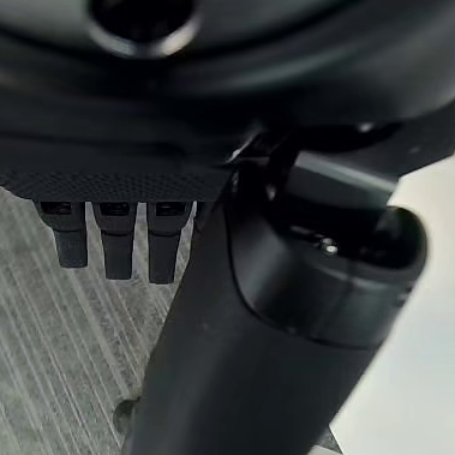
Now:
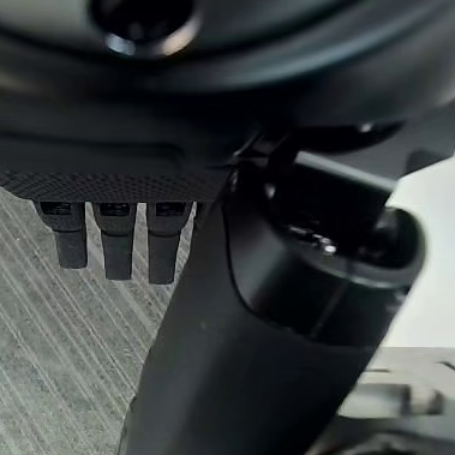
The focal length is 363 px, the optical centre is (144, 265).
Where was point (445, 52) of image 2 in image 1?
on the gripper
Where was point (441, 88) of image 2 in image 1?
on the gripper
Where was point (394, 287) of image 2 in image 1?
on the gripper
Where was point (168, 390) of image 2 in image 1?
on the gripper
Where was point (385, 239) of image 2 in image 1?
on the gripper
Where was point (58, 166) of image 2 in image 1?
on the gripper
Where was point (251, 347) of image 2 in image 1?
on the gripper
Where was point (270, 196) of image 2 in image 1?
on the gripper
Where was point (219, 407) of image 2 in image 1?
on the gripper
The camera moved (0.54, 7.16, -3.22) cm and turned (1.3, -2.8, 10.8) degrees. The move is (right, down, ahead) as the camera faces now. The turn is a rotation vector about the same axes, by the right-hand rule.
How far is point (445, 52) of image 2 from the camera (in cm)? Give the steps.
Same point in image 1: it moves with the camera, so can't triangulate
Depth ≈ 4.5 cm
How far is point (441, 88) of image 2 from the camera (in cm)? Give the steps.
Same point in image 1: it moves with the camera, so can't triangulate
Depth ≈ 4.9 cm
